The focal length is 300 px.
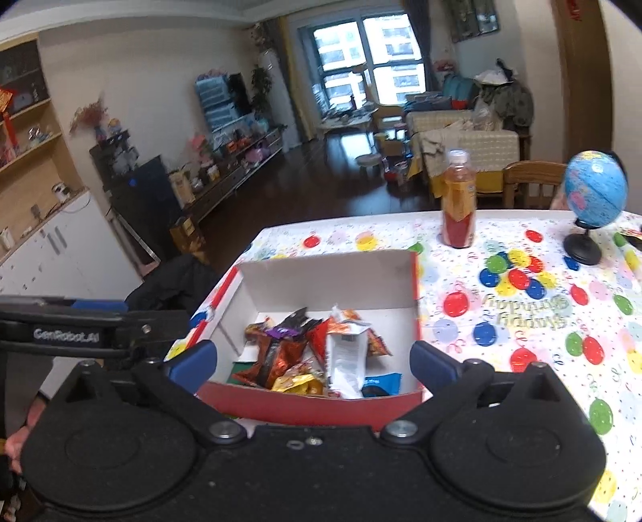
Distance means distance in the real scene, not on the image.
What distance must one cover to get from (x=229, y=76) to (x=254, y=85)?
54.1 cm

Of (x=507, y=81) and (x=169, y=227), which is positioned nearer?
(x=507, y=81)

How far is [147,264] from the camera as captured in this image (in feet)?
7.387

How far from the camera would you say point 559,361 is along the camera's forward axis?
11.43 inches

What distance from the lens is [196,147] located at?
2.916m

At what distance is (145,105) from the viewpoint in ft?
7.171

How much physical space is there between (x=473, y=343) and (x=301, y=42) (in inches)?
205.48

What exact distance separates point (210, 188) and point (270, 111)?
2228mm

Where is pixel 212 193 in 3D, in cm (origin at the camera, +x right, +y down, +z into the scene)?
(-102.4, -79.9, 278.9)

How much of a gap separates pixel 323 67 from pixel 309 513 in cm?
534.5

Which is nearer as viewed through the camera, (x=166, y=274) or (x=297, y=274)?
(x=297, y=274)

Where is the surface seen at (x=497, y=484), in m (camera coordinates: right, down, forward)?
(0.032, 0.037, 0.035)

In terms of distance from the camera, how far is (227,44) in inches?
126.43

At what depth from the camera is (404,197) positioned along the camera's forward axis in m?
2.338

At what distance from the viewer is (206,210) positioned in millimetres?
2688

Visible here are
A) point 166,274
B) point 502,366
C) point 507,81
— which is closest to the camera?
point 502,366

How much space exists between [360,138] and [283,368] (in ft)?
13.850

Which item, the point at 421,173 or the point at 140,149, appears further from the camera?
the point at 140,149

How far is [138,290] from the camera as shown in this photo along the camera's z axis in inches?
24.99

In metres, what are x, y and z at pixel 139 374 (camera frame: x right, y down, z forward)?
(-0.052, 0.030, 0.074)

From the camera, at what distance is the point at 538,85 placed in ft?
4.212

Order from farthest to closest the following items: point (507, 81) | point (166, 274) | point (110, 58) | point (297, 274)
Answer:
point (110, 58) → point (507, 81) → point (166, 274) → point (297, 274)

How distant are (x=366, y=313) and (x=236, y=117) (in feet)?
13.263
